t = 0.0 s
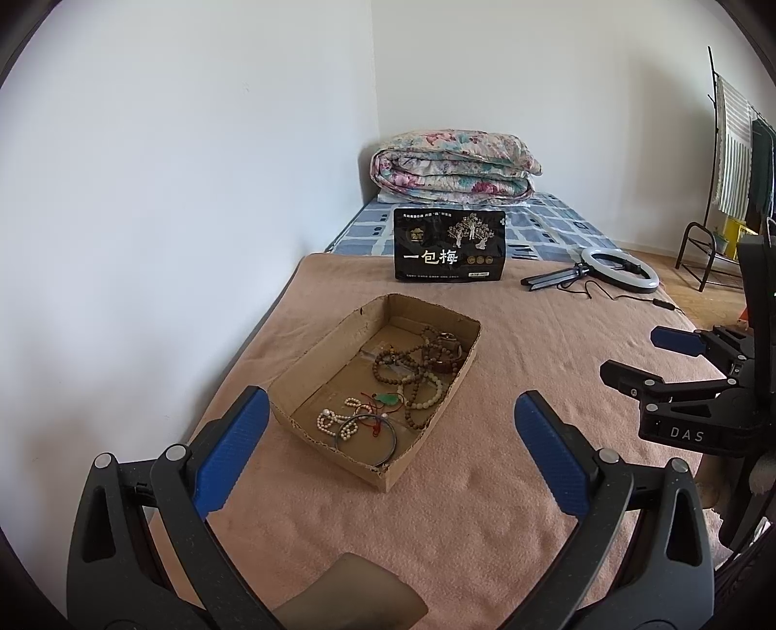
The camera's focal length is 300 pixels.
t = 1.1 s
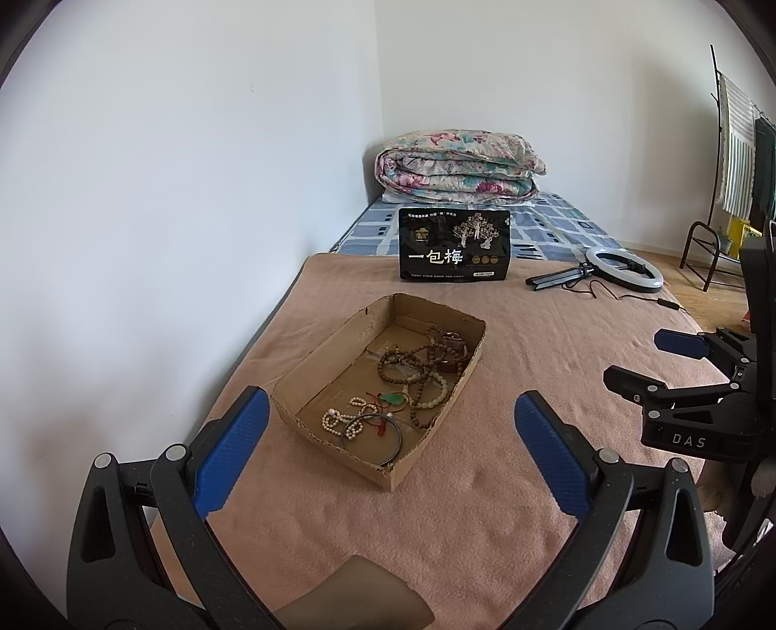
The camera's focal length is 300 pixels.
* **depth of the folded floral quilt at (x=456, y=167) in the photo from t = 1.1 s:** 114 centimetres.
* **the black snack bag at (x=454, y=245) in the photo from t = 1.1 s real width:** 16 centimetres.
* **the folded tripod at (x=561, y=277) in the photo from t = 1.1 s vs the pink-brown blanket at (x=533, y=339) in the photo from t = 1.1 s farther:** The folded tripod.
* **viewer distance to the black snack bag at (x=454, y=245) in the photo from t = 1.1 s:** 59 centimetres.
